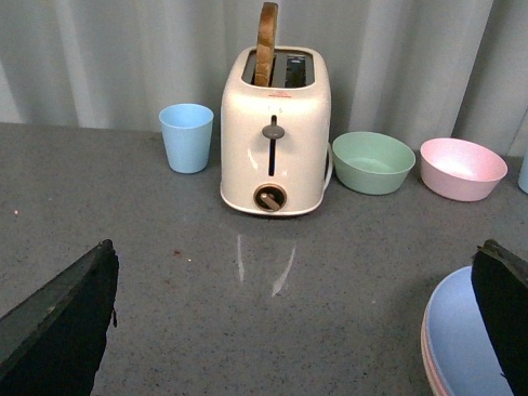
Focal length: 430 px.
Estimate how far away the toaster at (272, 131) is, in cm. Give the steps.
Real size: about 12.5 cm
Edges: (221, 131), (328, 131)
Size in pixels = 328 - 221 = 107 px
Distance from the camera = focal length * real size / size in pixels = 430 * 12.5 / 107 = 50.2 cm
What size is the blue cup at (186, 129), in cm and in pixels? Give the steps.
Real size: about 10.8 cm
Edges: (186, 104), (186, 172)
Size in pixels = 172 - 104 = 68 px
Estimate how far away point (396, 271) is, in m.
0.494
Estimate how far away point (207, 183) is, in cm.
63.5
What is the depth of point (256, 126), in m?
0.482
